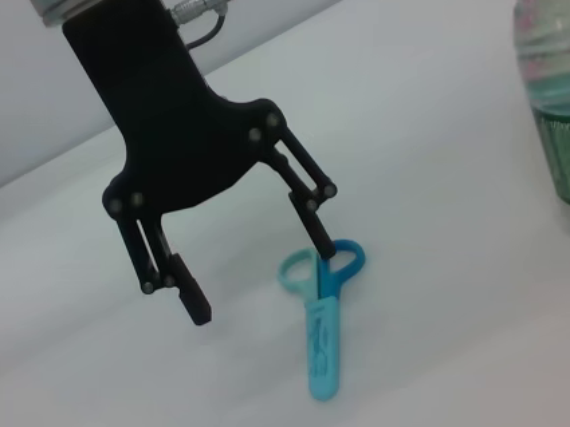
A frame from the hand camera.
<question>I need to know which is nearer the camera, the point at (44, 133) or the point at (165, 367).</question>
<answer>The nearer one is the point at (165, 367).</answer>
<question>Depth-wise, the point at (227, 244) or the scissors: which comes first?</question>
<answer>Closer: the scissors</answer>
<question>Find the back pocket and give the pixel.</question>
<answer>The camera can't see the back pocket from here.</answer>
